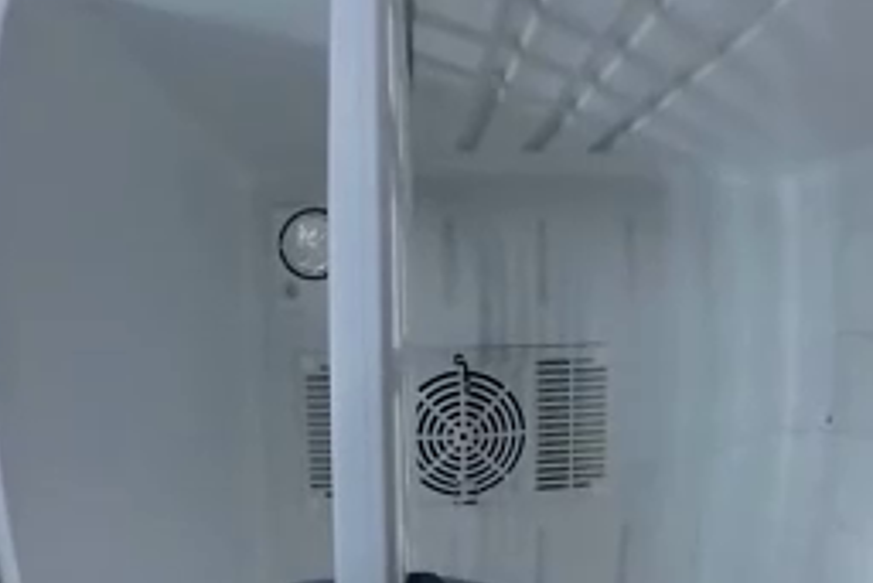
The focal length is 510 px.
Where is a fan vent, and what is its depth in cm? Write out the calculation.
Location: (468, 410)
Edge pixels: (470, 369), (470, 499)
Span in the image = 499 - 369 = 130 px
Real span ~ 8.1 cm
Depth = focal length * real span / span in the image = 510 * 8.1 / 130 = 31.8 cm
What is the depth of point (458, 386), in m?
0.304
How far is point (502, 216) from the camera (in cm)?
29.9
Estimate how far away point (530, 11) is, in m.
0.145
